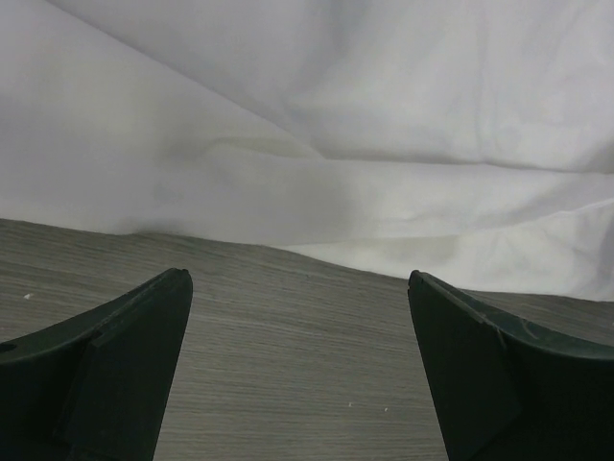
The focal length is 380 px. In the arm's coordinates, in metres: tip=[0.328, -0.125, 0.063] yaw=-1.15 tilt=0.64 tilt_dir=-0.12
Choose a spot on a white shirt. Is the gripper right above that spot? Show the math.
White shirt: pixel (336, 115)
Going straight down, the gripper lands at: (265, 238)
Offset right in the image ≈ 0.035 m
Offset up in the image ≈ 0.060 m
Image right, in the arm's axes = (cos(yaw), sin(yaw)) = (cos(-1.15), sin(-1.15)) = (0.408, -0.913)
Image up, in the arm's axes = (-sin(yaw), cos(yaw)) = (0.913, 0.408)
Move = offset right × image right + offset up × image up = 0.035 × (0.408, -0.913) + 0.060 × (0.913, 0.408) = (0.069, -0.007) m
New position = tip + move = (0.328, -0.125) + (0.069, -0.007) = (0.397, -0.132) m
Length of the move = √(0.069² + (-0.007)²) = 0.069 m
Lined up (within 0.02 m)? 0.069 ≥ 0.02, so no
